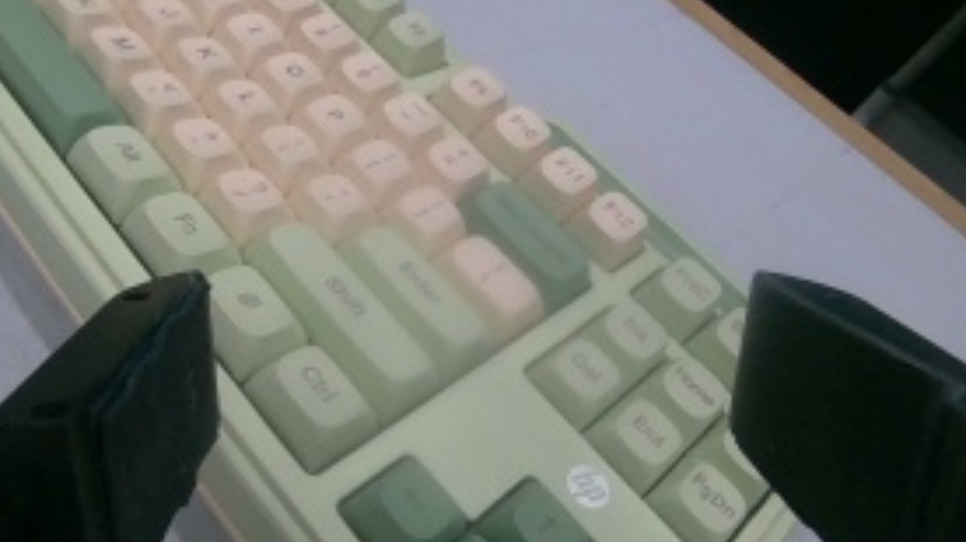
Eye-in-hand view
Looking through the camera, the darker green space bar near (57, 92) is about 18 cm away.
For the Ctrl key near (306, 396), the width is 2 cm.
